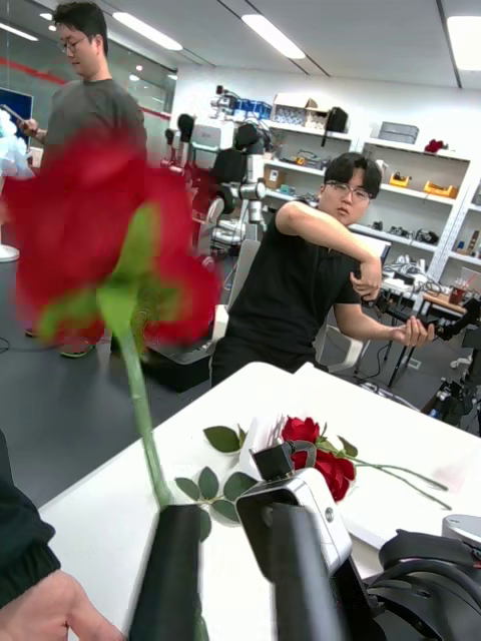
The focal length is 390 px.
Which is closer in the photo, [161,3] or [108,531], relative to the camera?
[108,531]

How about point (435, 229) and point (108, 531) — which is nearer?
point (108, 531)

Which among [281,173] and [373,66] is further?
[281,173]

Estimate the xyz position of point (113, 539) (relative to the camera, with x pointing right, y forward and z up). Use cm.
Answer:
(-15.7, 49.2, -27.7)

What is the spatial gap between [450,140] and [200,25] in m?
3.287

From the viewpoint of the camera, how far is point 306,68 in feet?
17.003

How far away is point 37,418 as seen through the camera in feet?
5.760

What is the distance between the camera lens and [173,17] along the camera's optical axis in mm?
4493

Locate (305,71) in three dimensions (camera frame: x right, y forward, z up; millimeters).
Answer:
(910, 5311, 3407)

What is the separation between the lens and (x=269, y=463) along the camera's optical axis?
0.645 feet

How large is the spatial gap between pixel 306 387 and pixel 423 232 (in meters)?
4.904

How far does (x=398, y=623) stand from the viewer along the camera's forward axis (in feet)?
0.597

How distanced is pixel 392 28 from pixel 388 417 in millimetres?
4242

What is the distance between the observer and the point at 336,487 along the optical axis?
592 millimetres

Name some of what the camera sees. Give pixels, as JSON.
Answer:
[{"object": "red flower", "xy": [101, 240]}]

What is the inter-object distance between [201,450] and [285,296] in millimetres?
725

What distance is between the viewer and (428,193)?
487.2cm

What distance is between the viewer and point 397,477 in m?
0.702
